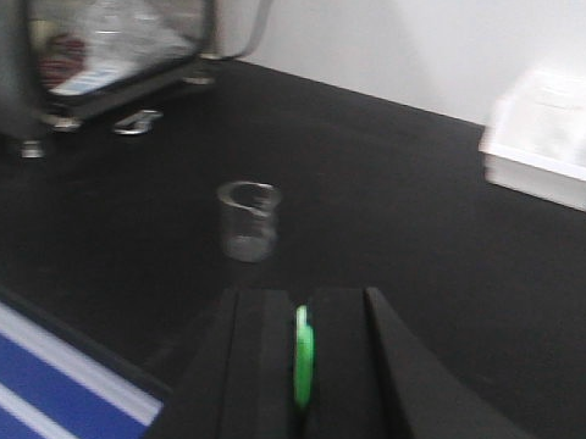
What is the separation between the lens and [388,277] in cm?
66.0

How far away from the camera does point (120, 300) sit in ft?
1.993

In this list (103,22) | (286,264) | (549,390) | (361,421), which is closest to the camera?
(361,421)

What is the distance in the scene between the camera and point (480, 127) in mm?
1031

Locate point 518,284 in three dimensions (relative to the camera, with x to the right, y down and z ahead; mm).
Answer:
(243, 70, 663)

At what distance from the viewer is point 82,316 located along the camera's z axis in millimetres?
588

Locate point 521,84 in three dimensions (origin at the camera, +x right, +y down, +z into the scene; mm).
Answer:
(344, -203, 899)

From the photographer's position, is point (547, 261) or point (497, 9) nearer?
point (547, 261)

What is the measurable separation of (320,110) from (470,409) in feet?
3.260

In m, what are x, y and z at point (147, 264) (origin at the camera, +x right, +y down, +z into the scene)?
(-0.156, 0.047, 0.657)

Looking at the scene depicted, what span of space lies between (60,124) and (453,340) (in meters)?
0.577

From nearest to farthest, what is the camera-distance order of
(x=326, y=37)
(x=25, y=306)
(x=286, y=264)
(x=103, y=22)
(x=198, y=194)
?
(x=25, y=306) < (x=286, y=264) < (x=198, y=194) < (x=103, y=22) < (x=326, y=37)

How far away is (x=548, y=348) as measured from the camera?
58.4 cm

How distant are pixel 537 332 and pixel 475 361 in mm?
84

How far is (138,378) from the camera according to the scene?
1.761ft

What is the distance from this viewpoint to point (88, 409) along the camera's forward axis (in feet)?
2.195

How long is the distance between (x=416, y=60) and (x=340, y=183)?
0.359 metres

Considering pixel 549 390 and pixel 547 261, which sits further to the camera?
pixel 547 261

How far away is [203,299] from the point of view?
615 millimetres

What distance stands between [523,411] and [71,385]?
452 millimetres

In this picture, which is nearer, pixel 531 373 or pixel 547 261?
pixel 531 373

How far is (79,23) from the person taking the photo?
2.946 ft

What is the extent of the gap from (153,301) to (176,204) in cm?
18.2
